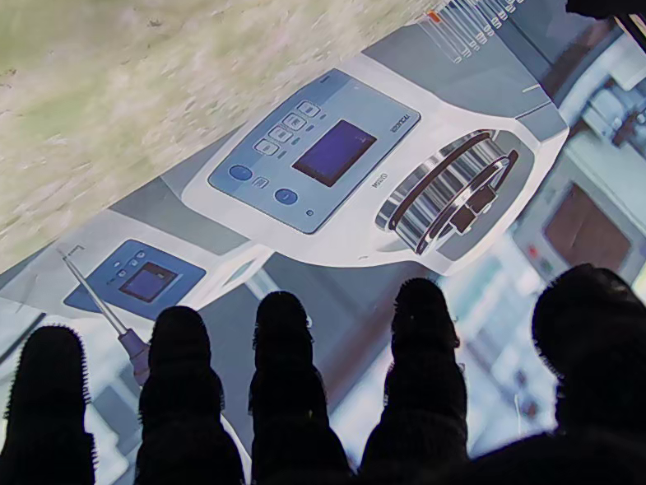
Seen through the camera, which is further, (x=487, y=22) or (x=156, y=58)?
(x=487, y=22)

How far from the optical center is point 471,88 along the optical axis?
0.854 m

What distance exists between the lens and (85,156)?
33.6 centimetres

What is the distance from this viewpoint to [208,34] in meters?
0.311

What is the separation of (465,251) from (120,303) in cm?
50.5

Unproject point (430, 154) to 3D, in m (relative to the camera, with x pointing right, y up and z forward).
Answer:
(0.175, 0.146, 0.754)

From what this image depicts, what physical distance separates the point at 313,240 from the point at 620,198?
0.684 m

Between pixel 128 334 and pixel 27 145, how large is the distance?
0.291m

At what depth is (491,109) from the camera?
0.858 metres

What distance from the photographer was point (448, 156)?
769 millimetres

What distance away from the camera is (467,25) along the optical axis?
0.915m

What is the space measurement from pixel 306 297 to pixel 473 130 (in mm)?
456

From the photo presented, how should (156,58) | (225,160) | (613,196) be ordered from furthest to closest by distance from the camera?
(613,196)
(225,160)
(156,58)

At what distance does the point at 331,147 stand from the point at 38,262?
0.421 meters

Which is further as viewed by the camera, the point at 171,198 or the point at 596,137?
the point at 596,137

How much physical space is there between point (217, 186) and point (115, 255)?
15.8 cm

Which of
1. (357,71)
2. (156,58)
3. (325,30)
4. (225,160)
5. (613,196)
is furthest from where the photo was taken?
(613,196)

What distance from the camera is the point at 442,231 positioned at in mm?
711

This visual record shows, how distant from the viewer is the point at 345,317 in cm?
60.1

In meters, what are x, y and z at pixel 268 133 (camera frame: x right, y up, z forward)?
(-0.080, 0.158, 0.646)

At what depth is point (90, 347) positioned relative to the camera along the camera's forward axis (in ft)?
1.611

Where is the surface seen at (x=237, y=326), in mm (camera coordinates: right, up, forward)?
(-107, -103, 553)

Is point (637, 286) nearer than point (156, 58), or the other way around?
point (156, 58)
